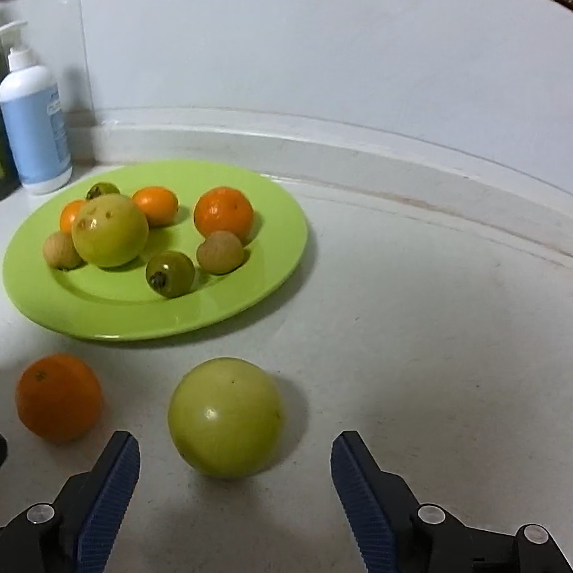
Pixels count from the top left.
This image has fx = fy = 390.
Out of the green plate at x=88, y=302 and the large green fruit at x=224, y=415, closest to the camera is the large green fruit.
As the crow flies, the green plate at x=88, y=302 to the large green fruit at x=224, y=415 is 12.8 cm.
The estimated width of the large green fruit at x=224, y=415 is 4.4 cm.
